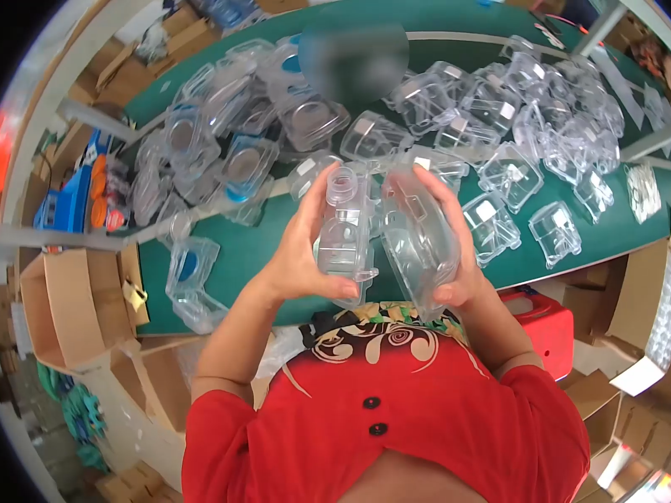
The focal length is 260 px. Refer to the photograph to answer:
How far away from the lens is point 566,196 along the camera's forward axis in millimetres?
447

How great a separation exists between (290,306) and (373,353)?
0.276 m

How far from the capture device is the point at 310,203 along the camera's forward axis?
24.2 centimetres

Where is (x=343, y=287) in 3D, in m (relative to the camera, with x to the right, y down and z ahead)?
(0.006, 0.029, 0.212)

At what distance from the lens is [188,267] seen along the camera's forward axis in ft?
1.819

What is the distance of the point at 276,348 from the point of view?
576mm

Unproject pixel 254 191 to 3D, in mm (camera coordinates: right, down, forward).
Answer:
(-184, -135, 547)

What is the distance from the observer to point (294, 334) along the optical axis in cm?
59.9

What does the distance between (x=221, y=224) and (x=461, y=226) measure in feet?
1.916

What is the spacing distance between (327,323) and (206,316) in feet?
0.971

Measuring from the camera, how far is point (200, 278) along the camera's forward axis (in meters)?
0.598

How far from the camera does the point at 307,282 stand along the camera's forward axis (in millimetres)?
224

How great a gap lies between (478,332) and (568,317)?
2.462 feet

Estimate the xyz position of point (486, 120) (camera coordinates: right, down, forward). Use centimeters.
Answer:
(34.4, -31.7, 47.0)

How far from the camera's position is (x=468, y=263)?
22.0 cm

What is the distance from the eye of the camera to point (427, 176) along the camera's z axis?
214mm

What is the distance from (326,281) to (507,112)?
1.863 ft
